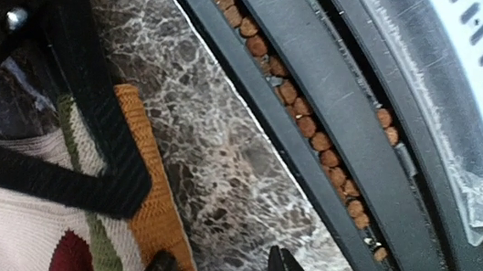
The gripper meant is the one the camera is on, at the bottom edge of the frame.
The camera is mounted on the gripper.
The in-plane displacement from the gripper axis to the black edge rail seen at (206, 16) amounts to 0.6 cm to the left and 6.9 cm up.
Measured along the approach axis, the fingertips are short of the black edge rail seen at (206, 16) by 5.0 cm.
